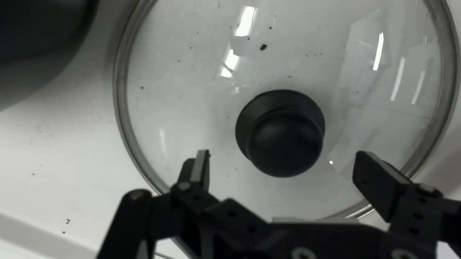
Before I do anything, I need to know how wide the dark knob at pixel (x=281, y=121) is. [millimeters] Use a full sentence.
The breadth of the dark knob at pixel (x=281, y=121) is about 65 millimeters.
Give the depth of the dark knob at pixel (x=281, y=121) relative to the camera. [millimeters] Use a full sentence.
From the look of it, the dark knob at pixel (x=281, y=121) is 176 millimeters from the camera.
